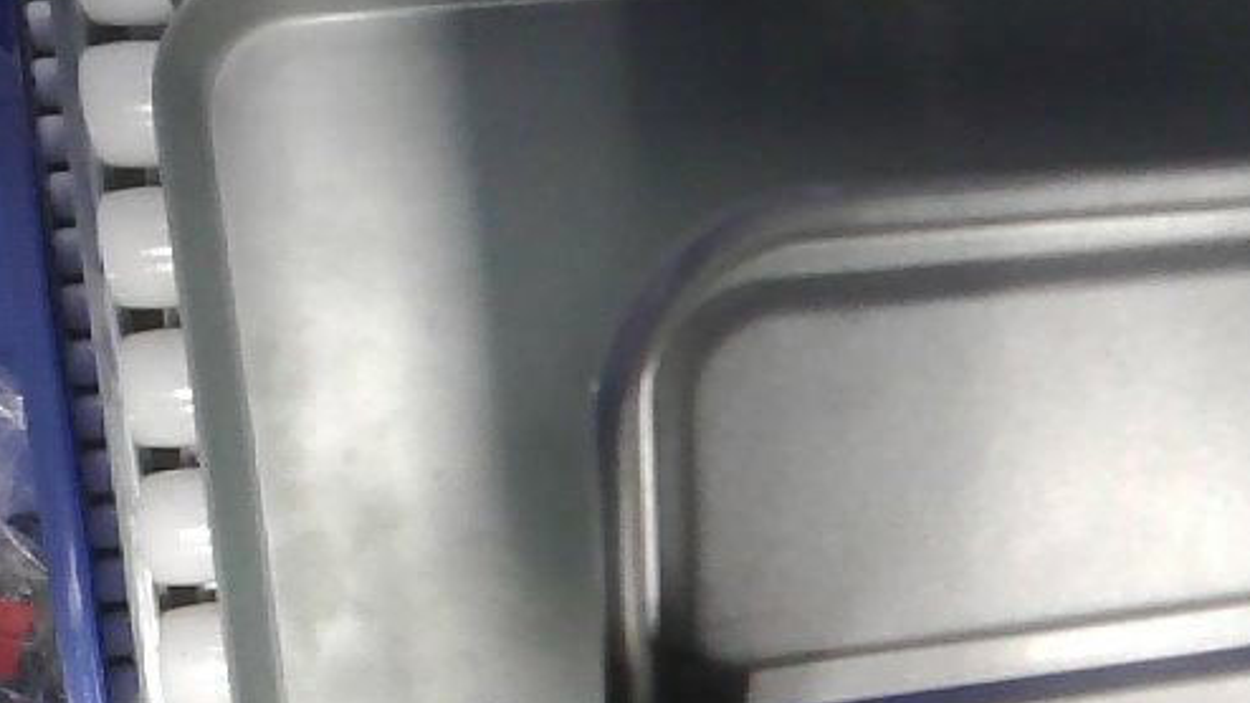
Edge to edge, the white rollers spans 0.6 in.
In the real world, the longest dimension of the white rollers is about 1.2 in.
